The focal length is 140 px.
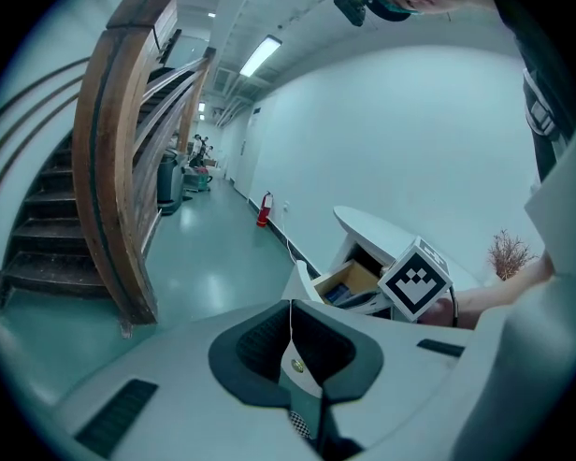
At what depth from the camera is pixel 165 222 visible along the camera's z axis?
1.371m

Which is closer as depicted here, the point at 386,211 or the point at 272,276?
the point at 386,211

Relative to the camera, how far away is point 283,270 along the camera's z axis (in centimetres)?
133.1

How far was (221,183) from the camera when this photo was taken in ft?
12.012

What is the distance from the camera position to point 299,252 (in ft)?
4.895

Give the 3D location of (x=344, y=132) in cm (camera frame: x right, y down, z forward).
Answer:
(47.3, -82.8, 100.4)

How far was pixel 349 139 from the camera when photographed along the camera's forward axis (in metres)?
0.975

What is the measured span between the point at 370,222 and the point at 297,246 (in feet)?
3.531

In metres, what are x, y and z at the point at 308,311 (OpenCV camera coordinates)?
(0.013, 0.053, 0.085)

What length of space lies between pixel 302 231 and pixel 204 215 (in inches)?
54.45

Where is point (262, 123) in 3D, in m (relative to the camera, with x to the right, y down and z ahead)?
(-0.503, -2.062, 2.345)

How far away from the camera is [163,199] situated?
133.8 centimetres

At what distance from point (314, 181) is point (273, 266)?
913 millimetres

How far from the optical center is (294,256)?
1558 millimetres

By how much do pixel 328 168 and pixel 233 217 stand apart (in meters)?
1.499

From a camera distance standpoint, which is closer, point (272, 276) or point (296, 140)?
point (272, 276)

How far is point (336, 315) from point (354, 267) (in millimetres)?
429

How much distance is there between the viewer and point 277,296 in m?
1.043

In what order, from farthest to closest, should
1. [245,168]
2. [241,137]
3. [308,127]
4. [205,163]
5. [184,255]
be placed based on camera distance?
[205,163] → [241,137] → [245,168] → [308,127] → [184,255]

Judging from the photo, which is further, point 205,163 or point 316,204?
point 205,163

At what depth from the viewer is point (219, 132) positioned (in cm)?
484.9

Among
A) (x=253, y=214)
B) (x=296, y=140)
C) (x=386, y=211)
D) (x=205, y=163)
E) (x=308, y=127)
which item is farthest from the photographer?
(x=205, y=163)

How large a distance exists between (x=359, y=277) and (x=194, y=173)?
9.741ft
